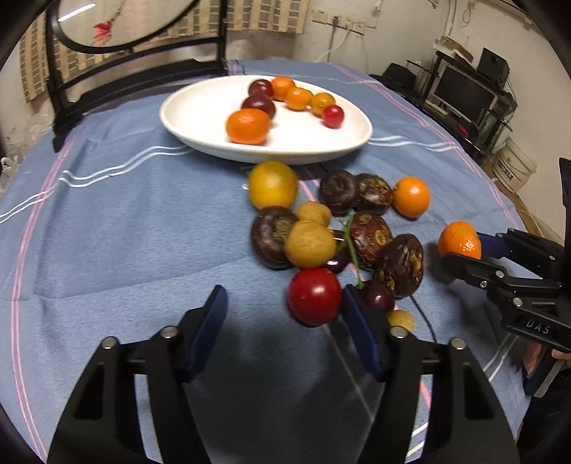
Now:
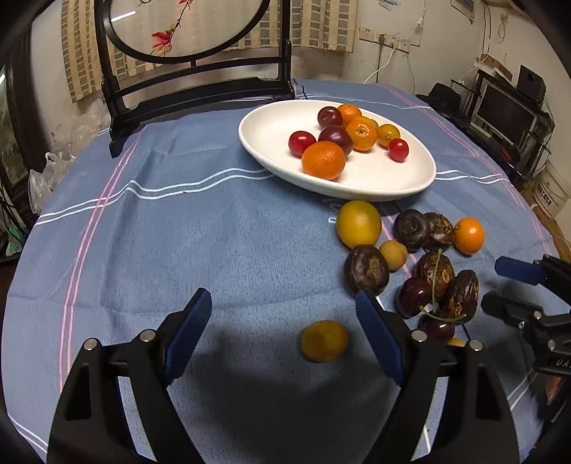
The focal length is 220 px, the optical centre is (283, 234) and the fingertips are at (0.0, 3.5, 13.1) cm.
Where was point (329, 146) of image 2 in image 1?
[250, 112]
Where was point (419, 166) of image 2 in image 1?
[353, 128]
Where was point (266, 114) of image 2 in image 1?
[193, 92]
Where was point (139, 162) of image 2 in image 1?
[74, 152]
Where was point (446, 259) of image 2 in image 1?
[381, 219]
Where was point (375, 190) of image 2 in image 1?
[296, 151]
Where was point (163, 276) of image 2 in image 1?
[85, 259]
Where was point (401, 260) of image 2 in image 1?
[321, 221]
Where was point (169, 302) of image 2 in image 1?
[89, 283]
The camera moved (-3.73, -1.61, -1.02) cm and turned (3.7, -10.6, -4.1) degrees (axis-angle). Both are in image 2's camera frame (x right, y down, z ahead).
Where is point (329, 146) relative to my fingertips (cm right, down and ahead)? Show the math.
In image 1: (250, 112)
Lens distortion: too large to triangulate
Estimated depth ≈ 19.8 cm
Right of the camera ≈ 4.6 cm
Down from the camera ≈ -8.6 cm
From the fingertips = (right, down, depth) - fingertips = (4.6, -8.6, 19.8) - (0.0, 3.5, 13.1) = (4.6, -12.1, 6.7) cm
Would closing now pinch that exact spot? no
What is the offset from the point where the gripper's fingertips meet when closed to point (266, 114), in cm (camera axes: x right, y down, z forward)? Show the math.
In image 1: (193, 92)
Lens distortion: too large to triangulate
Estimated depth ≈ 28.7 cm
Right of the camera ≈ -2.5 cm
Down from the camera ≈ -17.6 cm
From the fingertips = (right, down, depth) - fingertips = (-2.5, -17.6, 28.7) - (0.0, 3.5, 13.1) = (-2.5, -21.1, 15.6) cm
Would closing now pinch that exact spot? no
